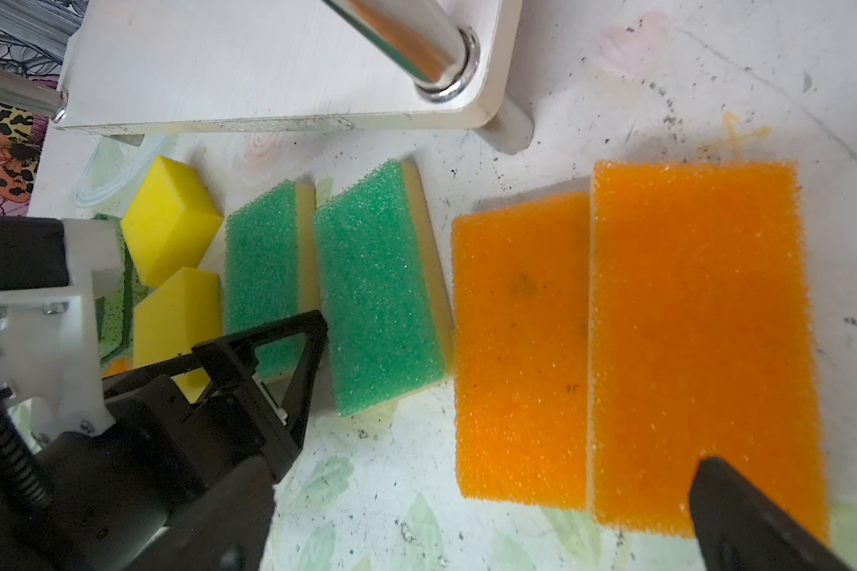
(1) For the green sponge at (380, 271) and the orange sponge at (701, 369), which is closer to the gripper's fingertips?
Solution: The orange sponge
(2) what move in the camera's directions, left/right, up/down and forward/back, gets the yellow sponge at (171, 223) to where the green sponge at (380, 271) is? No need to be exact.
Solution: Right by 0.18m, down by 0.03m, back by 0.10m
